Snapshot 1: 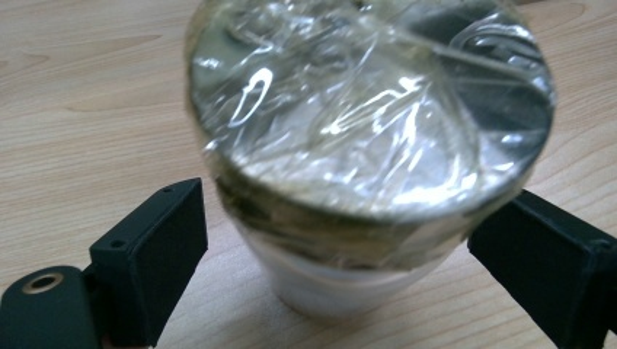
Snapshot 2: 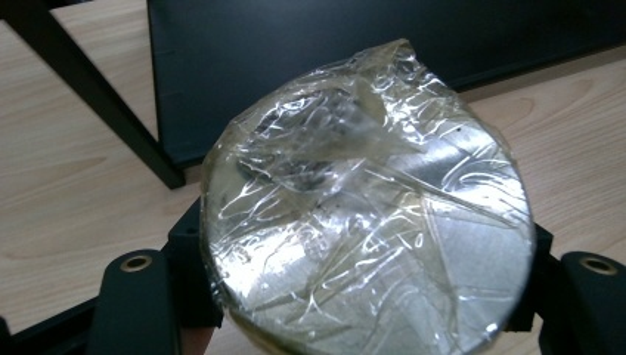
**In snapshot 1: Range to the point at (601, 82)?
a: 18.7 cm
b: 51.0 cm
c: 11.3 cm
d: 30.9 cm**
a

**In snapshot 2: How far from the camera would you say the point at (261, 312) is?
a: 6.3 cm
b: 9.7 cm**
a

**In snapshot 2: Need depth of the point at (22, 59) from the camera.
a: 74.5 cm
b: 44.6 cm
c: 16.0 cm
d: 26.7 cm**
d

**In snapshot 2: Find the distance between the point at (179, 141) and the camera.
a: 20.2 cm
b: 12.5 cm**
a

